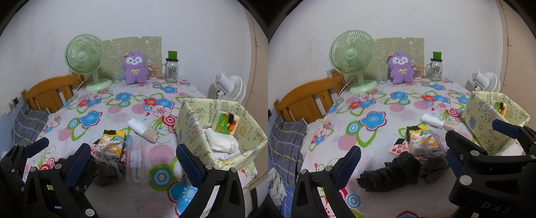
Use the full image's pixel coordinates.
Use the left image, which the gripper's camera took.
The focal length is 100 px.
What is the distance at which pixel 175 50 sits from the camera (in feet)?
1.811

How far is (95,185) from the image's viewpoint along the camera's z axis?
158mm

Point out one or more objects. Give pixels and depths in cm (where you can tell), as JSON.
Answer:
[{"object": "small jar", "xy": [153, 72], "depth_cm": 58.0}, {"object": "green lid", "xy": [172, 55], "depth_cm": 46.2}, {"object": "grey drawstring pouch", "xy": [109, 169], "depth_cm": 14.0}, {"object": "purple plush toy", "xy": [135, 70], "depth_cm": 53.0}, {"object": "yellow-green fabric box", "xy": [198, 137], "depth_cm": 12.3}, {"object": "white fan", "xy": [231, 88]}]

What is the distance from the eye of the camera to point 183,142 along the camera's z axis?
0.180 meters

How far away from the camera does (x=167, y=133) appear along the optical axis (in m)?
0.255

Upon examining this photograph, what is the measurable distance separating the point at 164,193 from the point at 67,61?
25.06 inches

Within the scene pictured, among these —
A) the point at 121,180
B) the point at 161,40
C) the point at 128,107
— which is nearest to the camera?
the point at 121,180

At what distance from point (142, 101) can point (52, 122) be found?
390 mm

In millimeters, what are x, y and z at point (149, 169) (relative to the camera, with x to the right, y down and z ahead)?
(32, 108, 183)

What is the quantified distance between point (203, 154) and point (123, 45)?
68.5 centimetres

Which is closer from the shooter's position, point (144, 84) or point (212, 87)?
point (144, 84)

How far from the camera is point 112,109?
368mm

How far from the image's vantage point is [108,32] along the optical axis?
0.494m

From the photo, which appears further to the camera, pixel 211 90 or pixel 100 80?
pixel 211 90

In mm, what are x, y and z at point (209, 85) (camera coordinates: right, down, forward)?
(648, -251, 671)

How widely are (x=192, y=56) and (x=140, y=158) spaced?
2.439 ft

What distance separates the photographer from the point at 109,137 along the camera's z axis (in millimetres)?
220

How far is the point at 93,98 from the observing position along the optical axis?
0.467 meters
